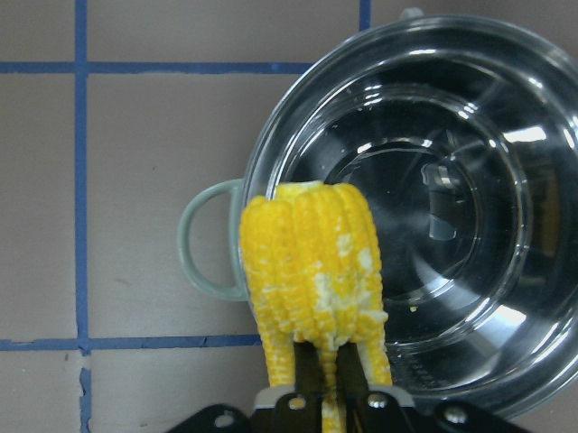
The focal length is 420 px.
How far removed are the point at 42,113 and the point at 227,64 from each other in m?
0.158

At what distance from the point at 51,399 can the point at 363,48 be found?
372 millimetres

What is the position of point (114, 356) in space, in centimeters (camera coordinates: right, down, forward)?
(-15.3, 12.1, 35.7)

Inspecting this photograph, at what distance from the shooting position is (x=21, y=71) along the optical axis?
344 millimetres

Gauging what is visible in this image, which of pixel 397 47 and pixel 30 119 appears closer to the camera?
pixel 397 47

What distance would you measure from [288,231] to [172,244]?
23.0 cm

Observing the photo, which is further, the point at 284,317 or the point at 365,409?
the point at 284,317

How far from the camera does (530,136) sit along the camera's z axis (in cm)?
28.6

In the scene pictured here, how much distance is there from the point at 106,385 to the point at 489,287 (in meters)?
0.327

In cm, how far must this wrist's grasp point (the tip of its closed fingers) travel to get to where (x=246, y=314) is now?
21.0

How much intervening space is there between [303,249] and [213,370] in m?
0.256

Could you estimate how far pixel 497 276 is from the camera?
0.320 metres

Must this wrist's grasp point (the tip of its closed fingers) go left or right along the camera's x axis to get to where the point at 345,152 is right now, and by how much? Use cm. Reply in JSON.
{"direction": "right", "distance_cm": 2.8}

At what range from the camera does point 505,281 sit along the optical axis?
0.316 metres

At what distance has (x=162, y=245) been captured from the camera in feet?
1.168

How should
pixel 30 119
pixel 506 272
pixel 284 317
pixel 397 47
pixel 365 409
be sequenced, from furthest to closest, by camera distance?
pixel 30 119, pixel 506 272, pixel 397 47, pixel 284 317, pixel 365 409

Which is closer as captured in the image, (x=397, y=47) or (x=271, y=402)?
(x=271, y=402)

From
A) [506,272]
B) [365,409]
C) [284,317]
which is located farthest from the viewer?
[506,272]

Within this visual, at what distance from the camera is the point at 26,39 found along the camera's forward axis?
13.50 inches

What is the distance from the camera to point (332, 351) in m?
0.148

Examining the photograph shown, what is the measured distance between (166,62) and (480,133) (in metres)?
0.256

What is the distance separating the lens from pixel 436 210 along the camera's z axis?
0.337 meters

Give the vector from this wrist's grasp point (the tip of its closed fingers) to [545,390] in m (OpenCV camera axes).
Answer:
(0.138, 0.046, 0.087)

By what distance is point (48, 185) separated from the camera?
0.349 metres

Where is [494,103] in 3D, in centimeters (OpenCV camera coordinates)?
(13.7, -7.7, 28.4)

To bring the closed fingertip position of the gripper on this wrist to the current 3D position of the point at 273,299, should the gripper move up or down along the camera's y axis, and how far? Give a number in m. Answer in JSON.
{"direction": "up", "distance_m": 0.029}

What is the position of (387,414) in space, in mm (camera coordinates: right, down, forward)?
(25, 52, 109)
